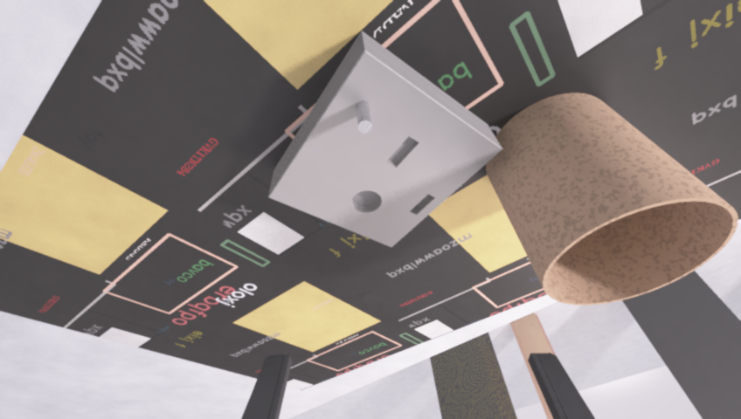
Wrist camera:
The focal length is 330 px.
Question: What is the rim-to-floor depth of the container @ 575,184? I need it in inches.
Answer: 3.5 inches

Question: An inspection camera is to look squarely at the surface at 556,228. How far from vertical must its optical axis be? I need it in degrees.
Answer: 90°

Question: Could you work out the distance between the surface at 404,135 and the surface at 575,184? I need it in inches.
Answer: 3.5 inches

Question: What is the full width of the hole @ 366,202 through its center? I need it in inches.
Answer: 0.8 inches

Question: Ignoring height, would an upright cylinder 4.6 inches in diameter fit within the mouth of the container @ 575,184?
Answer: no

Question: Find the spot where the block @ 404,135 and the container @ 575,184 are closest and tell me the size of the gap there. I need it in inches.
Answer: 0.4 inches

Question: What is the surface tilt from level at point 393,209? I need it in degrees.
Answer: 0°

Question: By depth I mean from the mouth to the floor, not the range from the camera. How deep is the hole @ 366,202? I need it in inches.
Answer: 0.3 inches

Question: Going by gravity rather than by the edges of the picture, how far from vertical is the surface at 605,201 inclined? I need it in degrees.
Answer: 0°

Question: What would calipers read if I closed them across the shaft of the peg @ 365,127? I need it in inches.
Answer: 0.3 inches

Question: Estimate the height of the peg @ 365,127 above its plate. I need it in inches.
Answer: 0.8 inches

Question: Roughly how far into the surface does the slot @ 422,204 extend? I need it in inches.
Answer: 0.2 inches

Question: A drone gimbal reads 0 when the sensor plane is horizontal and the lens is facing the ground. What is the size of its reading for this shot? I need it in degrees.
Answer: 45°

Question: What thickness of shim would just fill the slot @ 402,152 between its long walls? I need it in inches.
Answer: 0.3 inches

